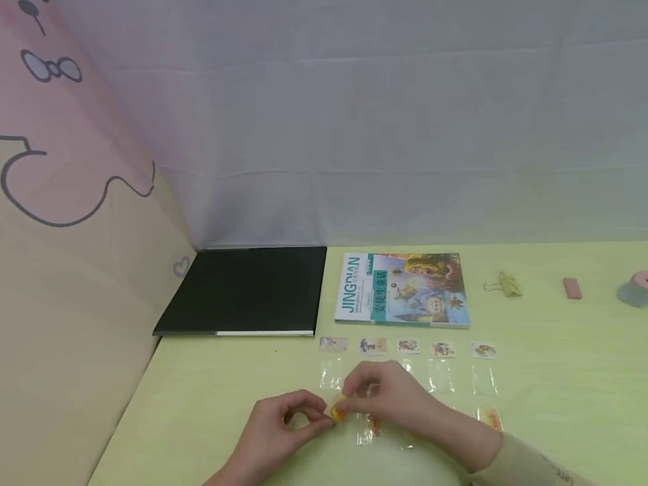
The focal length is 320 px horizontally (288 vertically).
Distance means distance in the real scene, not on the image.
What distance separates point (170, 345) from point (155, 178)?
36.3 centimetres

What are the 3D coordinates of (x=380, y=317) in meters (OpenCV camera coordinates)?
(0.101, 0.147, 0.567)

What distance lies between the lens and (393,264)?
0.641m

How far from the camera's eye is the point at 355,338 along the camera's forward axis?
559mm

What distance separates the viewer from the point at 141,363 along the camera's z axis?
58.6cm

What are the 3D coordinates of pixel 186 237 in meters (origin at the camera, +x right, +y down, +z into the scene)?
(-0.304, -0.014, 0.739)

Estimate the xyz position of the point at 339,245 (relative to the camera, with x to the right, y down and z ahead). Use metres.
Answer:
(0.035, 0.006, 0.701)

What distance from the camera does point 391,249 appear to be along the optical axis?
66.6 cm

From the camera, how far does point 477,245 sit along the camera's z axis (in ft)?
2.038

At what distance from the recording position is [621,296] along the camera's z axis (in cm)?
51.5

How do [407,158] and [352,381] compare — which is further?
[407,158]

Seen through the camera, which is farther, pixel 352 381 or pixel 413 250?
pixel 413 250

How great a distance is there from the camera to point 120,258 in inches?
21.91

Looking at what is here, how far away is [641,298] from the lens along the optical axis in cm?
49.0

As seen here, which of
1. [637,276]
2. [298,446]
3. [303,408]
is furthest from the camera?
[637,276]

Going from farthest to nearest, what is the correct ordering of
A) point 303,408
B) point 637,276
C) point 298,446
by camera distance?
1. point 637,276
2. point 303,408
3. point 298,446

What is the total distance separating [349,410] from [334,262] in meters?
0.322

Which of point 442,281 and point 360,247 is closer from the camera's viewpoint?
point 442,281

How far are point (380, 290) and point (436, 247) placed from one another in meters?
0.155

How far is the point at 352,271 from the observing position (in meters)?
0.643

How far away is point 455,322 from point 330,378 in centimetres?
23.3

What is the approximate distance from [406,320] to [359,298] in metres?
0.098

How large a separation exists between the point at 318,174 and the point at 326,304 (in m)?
0.266
